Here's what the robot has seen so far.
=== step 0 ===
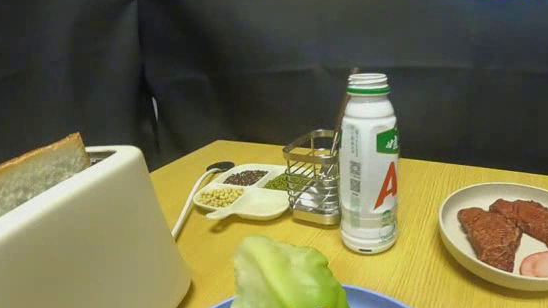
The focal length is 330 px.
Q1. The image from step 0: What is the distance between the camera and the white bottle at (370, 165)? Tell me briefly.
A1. About 30.2 cm.

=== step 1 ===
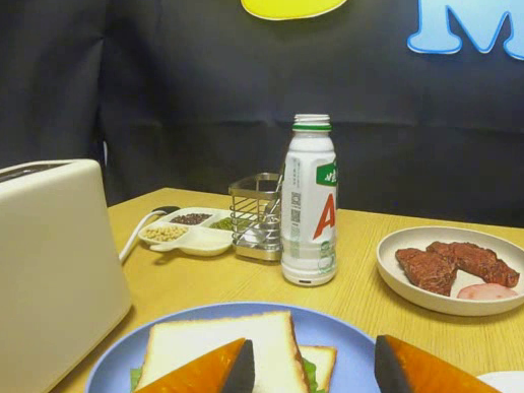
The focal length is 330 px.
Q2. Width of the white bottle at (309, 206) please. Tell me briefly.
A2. Maybe 5.8 cm.

